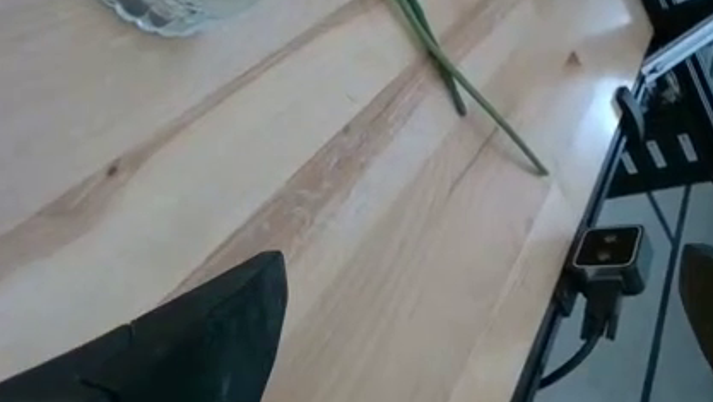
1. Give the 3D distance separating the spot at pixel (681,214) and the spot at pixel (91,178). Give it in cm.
283.6
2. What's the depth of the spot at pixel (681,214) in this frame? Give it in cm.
249.8
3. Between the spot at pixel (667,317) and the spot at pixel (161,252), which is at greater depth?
spot at pixel (667,317)
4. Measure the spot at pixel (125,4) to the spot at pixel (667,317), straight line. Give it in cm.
246.4
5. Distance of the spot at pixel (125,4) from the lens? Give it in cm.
20.2
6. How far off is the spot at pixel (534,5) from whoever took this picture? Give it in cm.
43.3
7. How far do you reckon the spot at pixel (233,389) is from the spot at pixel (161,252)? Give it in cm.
12.8
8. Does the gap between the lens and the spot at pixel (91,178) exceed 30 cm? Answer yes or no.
no
